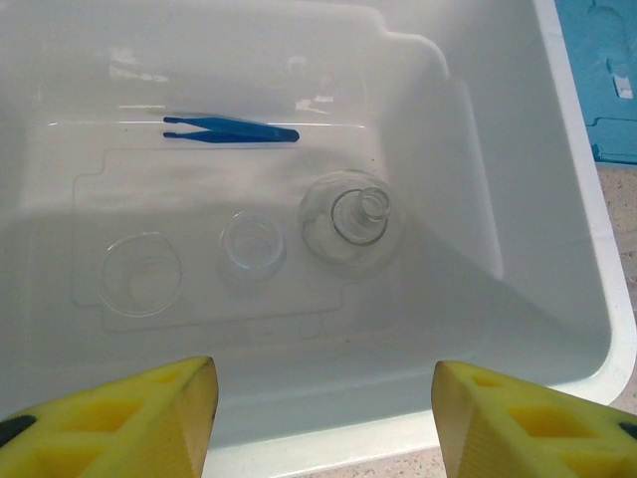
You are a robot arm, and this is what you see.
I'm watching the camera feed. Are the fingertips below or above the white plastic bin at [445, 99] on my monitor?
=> below
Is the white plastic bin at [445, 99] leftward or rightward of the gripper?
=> right
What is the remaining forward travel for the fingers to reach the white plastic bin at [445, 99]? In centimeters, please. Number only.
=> 20.1
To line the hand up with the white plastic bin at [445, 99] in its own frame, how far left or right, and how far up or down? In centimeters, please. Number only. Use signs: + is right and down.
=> (7.8, -3.9)
